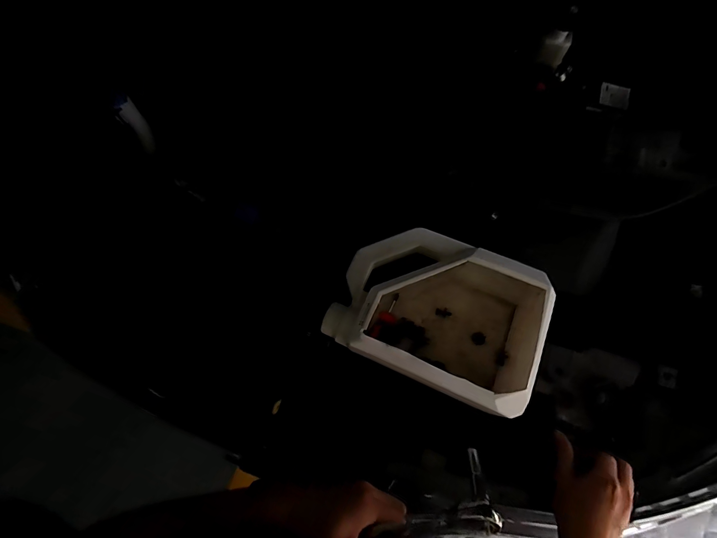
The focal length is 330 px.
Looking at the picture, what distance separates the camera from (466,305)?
1.732ft

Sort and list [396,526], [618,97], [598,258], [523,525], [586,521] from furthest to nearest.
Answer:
[618,97]
[598,258]
[523,525]
[586,521]
[396,526]

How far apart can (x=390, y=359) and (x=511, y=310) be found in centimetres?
23.9

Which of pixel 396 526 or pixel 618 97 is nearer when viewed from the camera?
pixel 396 526

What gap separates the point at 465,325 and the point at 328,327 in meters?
0.218

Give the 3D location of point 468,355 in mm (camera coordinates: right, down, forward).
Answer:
(170, 133, 509)

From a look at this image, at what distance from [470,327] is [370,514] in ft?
0.977

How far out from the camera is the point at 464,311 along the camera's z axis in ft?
1.724

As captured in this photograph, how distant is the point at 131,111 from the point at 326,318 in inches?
27.93

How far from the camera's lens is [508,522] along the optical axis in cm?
42.9

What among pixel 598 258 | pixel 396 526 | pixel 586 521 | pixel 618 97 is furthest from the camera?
pixel 618 97

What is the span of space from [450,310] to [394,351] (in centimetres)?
16.3

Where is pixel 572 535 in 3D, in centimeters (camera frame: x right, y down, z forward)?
(24.9, 31.0, 38.5)

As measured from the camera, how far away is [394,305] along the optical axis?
527mm

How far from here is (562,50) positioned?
2.476 ft

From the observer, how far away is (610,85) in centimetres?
72.6

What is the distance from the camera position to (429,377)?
0.401 meters

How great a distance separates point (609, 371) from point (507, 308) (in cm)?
17.0

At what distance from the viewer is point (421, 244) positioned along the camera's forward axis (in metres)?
0.493

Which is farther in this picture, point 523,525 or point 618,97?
point 618,97

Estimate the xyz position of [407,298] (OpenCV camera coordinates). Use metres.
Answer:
(0.079, 0.048, 0.535)

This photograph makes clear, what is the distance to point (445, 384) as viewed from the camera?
1.310 feet
